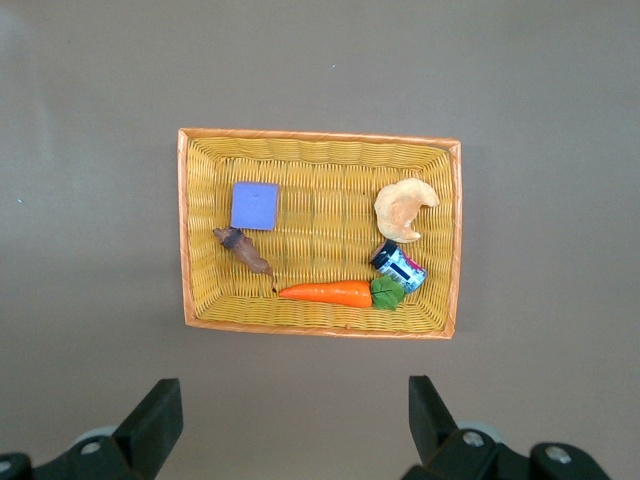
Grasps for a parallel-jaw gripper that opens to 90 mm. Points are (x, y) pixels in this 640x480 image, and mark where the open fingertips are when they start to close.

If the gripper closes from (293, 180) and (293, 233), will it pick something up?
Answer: No

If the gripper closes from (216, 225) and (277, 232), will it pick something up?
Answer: Yes

